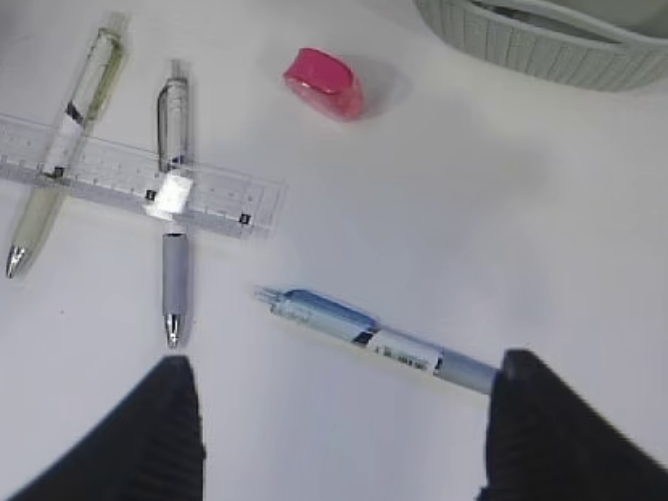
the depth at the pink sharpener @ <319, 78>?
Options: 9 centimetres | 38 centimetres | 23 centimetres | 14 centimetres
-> 38 centimetres
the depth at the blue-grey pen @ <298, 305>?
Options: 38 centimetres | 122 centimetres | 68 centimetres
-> 38 centimetres
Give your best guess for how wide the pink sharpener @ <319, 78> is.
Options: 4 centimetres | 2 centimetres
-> 4 centimetres
